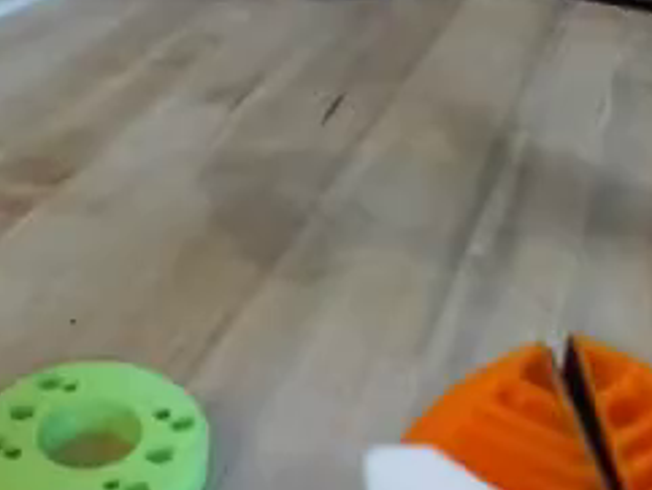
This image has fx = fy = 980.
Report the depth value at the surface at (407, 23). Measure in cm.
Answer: Close to 83.5 centimeters.
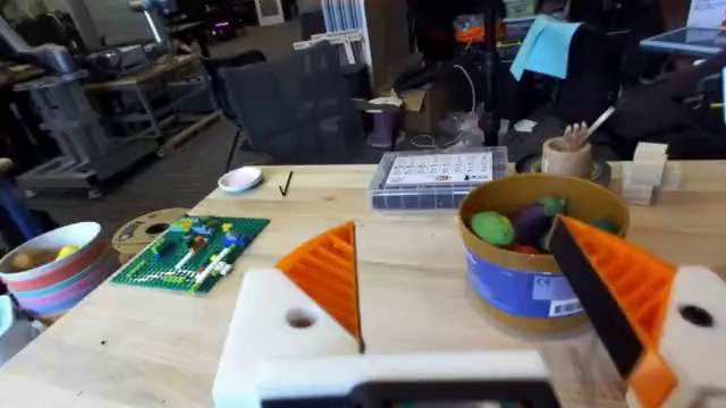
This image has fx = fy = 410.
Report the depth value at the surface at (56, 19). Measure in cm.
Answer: Close to 328.6 centimeters.
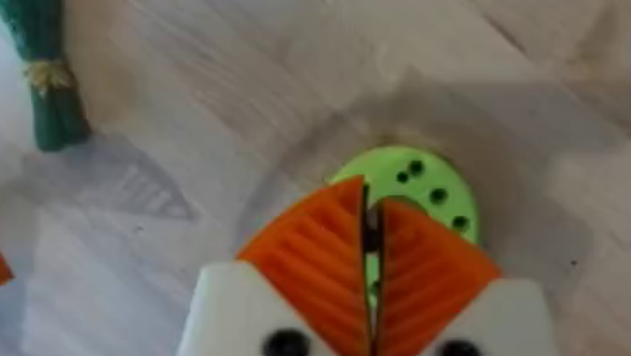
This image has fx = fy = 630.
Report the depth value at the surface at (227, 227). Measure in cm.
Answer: Close to 37.3 centimeters.
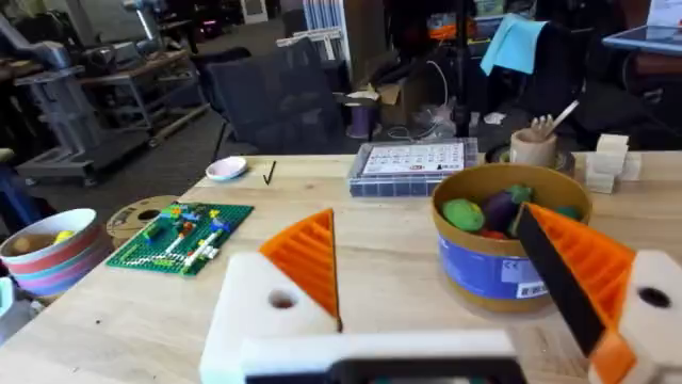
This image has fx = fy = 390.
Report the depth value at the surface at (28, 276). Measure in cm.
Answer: Close to 63.0 centimeters.
